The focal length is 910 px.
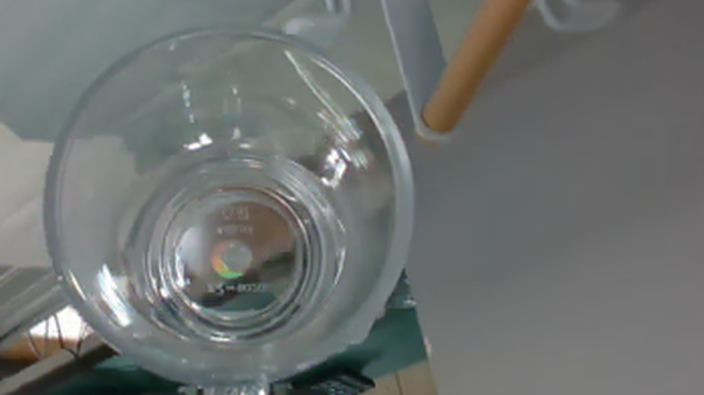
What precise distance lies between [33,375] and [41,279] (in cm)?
85.0

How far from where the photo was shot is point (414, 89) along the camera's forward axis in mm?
374

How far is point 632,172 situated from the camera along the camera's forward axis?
0.785 meters

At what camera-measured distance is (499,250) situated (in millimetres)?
864

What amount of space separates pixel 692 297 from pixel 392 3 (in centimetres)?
45.4

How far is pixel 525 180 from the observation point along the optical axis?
847 mm

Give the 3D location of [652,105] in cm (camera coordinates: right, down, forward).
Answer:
(24.4, -7.6, 77.7)

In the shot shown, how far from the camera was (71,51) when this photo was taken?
22.44 inches

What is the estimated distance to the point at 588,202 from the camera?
2.654 feet

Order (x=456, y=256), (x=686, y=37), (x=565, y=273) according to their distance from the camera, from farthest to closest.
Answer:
(x=456, y=256) > (x=565, y=273) > (x=686, y=37)

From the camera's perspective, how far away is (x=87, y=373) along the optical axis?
5.234 ft

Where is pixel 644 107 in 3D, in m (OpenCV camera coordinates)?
(0.238, -0.074, 0.780)

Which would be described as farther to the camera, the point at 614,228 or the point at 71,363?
the point at 71,363

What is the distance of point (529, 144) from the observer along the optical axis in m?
0.842

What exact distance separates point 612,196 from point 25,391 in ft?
4.204

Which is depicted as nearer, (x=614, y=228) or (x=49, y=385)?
(x=614, y=228)

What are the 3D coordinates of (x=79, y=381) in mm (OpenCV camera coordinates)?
(-493, 335, 1630)

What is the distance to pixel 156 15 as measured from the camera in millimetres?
555

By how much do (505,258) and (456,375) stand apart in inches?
4.88

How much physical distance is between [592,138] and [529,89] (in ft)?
0.231

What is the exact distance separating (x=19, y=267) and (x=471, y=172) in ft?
1.460

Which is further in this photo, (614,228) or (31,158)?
(614,228)

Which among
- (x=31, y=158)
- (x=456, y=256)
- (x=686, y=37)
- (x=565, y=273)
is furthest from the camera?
(x=456, y=256)
